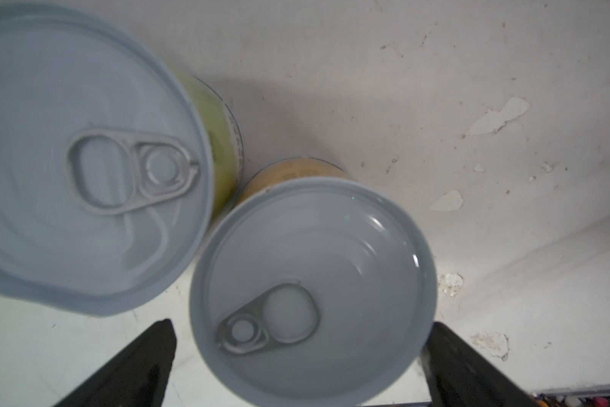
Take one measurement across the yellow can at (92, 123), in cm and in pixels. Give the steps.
Real span ≈ 7.2 cm
Edge pixels: (92, 17), (92, 314)
Apparent span = 314 − 17 = 297 px
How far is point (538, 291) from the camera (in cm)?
15.7
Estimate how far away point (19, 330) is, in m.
0.137
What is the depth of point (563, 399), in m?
0.193
